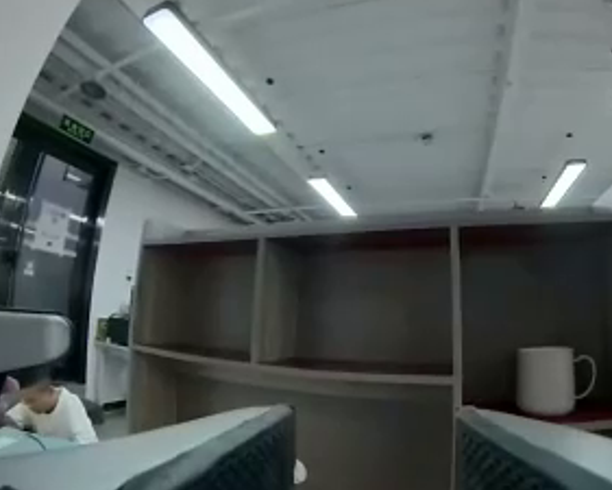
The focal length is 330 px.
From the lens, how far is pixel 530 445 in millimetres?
54

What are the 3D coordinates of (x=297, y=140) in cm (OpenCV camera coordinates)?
(-10.8, -107.1, 332.1)

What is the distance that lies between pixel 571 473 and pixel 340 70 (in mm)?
2611

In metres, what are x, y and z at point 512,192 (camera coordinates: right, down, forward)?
(2.691, -0.711, 3.734)

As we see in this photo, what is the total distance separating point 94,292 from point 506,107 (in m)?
4.20

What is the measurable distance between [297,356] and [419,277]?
0.28 meters

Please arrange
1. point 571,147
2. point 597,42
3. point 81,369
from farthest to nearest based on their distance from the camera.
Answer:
point 81,369 → point 571,147 → point 597,42

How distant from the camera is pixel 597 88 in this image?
1776mm

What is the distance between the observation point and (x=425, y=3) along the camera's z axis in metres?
1.58

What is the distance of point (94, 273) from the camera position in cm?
329.2

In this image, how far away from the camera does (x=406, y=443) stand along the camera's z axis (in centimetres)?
49.3

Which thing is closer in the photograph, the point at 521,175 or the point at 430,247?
the point at 430,247

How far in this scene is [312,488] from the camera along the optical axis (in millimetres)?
545

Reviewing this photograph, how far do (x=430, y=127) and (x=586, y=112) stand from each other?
1434mm

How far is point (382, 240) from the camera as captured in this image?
51.9 cm

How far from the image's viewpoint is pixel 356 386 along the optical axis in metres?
0.54

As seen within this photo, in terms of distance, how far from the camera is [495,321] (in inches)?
18.76

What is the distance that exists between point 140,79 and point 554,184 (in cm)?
390.5

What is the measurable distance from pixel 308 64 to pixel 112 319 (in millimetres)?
3002

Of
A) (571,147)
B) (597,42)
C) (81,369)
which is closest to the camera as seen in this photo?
(597,42)

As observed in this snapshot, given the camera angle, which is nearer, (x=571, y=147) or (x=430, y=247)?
(x=430, y=247)

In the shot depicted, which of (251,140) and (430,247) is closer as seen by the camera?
(430,247)

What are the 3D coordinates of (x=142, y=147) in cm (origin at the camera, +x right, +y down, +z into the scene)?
(-182.0, -106.3, 349.3)
